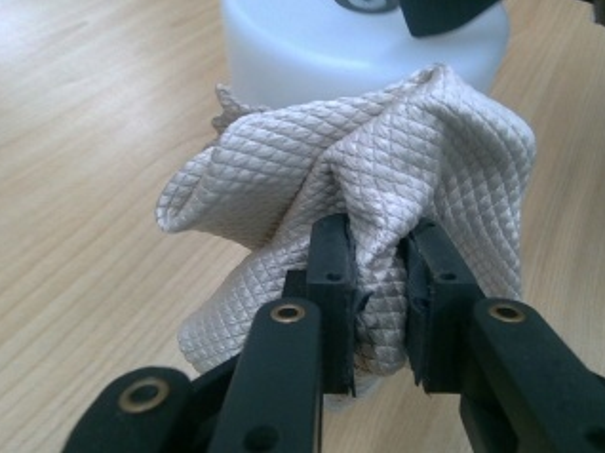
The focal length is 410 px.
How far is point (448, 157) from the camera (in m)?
0.089
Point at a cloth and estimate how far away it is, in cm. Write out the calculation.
Position in the image: (354, 168)
Endpoints: (322, 102), (389, 371)
Size in the image = √((389 - 322)² + (371 - 102)²) = 277 px
Physical size ≈ 5.9 cm
Distance from the camera = focal length · physical size / size in the image = 410 · 5.9 / 277 = 8.7 cm
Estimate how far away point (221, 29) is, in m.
0.321
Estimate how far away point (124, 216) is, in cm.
21.1
